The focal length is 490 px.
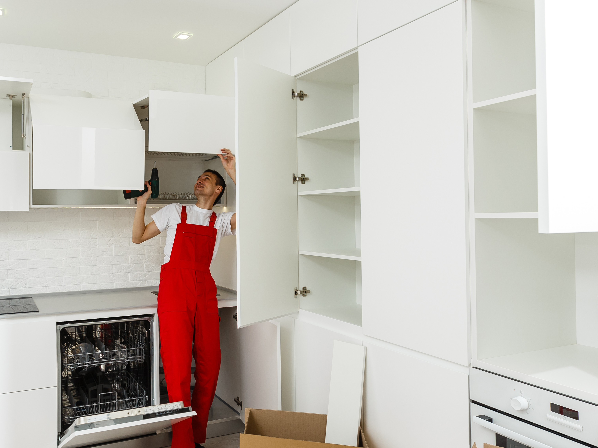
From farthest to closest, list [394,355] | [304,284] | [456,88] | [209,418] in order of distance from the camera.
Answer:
[209,418] > [304,284] > [394,355] > [456,88]

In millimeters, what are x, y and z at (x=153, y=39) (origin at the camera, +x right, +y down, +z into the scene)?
(-940, -1190, 3117)

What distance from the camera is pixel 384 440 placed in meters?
2.02

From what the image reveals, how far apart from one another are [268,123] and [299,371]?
1312mm

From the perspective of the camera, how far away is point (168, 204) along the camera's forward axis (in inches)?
123

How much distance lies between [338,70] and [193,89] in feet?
5.32

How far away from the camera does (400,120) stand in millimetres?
1902

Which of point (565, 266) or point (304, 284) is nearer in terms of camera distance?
point (565, 266)

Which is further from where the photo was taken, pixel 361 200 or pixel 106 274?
pixel 106 274

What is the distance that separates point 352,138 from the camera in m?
2.77

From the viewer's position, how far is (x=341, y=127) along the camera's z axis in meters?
2.36

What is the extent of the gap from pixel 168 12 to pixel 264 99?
0.87 meters

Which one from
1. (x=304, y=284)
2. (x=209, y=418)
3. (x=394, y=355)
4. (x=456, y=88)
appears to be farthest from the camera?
(x=209, y=418)

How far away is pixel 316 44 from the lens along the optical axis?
2.41m

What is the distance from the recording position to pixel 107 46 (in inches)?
127

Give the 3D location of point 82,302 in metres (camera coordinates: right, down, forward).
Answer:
(-1.33, 0.48, 2.96)

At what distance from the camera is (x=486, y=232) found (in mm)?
1654

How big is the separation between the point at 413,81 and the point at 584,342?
1.17 meters

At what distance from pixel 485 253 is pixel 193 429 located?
2.06 metres

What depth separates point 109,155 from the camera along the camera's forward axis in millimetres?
2751

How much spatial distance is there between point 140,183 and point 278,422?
1553 mm

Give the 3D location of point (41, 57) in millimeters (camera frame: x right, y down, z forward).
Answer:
(-1727, -1117, 3234)

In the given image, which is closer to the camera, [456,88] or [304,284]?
[456,88]
